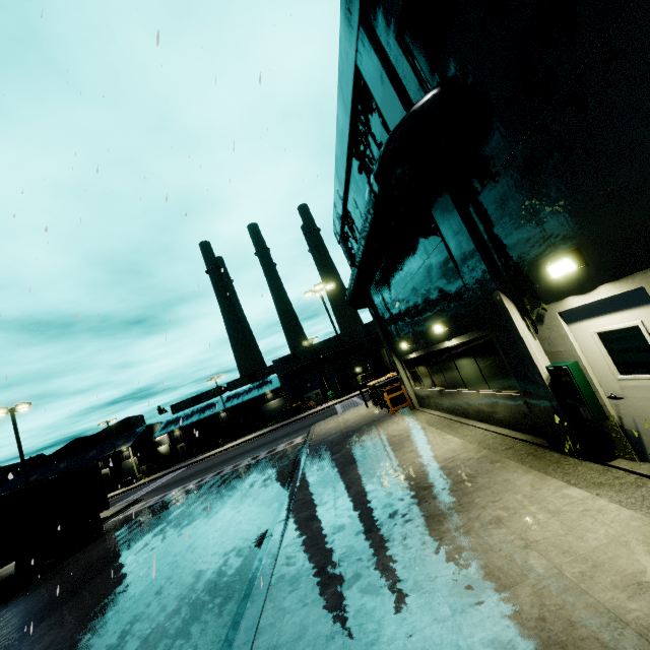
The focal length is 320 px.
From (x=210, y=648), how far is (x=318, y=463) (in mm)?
8095

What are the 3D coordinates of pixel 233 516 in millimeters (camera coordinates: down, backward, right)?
(6770, -11492, -3250)

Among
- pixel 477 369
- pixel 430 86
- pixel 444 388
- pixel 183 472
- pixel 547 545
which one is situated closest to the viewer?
pixel 547 545

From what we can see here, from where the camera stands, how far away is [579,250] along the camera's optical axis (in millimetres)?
4477

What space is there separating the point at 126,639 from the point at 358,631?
215 inches

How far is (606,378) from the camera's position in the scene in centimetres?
495

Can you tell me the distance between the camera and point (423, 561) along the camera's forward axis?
14.9 feet

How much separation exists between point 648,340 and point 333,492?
24.7 feet

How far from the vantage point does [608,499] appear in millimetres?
4492

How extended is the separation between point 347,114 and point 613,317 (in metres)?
9.06

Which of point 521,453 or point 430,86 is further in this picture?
point 521,453

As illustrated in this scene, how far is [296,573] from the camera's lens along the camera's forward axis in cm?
558

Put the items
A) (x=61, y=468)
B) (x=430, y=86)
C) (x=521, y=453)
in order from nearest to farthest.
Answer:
1. (x=430, y=86)
2. (x=521, y=453)
3. (x=61, y=468)

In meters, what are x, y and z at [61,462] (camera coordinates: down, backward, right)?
(22.89, -54.06, -43.84)

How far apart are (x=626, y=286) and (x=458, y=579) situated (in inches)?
164

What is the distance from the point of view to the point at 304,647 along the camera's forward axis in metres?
3.88

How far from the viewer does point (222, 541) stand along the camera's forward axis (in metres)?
9.38

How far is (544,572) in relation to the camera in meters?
3.55

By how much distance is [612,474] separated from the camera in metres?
4.98

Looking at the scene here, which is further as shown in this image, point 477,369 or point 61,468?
point 61,468

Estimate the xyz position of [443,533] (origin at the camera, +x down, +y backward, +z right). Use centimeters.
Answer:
(320, -499, 182)

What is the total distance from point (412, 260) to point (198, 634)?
9.90 m

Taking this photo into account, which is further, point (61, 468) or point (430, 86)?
point (61, 468)
